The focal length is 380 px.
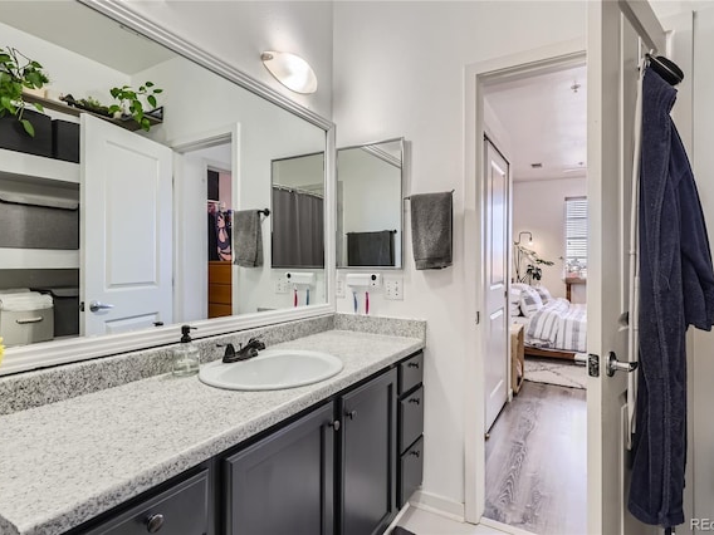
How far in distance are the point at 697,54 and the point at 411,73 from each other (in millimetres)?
1162

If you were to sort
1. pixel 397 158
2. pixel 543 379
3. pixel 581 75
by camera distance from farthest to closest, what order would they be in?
pixel 543 379 > pixel 581 75 > pixel 397 158

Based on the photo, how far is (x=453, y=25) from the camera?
185 centimetres

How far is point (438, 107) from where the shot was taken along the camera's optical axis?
1889 millimetres

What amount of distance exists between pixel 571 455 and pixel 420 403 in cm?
130

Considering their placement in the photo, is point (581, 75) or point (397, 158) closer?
point (397, 158)

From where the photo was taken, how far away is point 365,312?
2107 millimetres

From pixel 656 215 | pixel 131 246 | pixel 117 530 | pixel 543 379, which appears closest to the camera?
pixel 117 530

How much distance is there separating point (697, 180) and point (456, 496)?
68.0 inches

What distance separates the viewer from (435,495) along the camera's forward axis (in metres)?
1.91

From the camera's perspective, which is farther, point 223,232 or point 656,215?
point 223,232

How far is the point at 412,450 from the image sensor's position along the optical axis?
1.83 meters

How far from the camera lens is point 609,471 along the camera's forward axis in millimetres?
1009

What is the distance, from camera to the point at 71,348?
111 cm

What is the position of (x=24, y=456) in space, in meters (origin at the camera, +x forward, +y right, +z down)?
(0.77, -0.65, 0.37)

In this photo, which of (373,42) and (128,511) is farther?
(373,42)

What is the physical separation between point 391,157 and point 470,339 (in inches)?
40.1

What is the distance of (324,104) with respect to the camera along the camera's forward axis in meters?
2.15

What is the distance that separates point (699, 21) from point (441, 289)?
1.42 meters

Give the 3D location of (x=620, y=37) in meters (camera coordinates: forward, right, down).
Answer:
(1.04, 0.74, -0.65)

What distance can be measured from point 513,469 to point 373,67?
8.18 feet

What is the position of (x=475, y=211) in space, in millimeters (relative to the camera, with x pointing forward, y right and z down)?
(1799, 572, -269)

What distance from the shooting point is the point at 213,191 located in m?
1.59
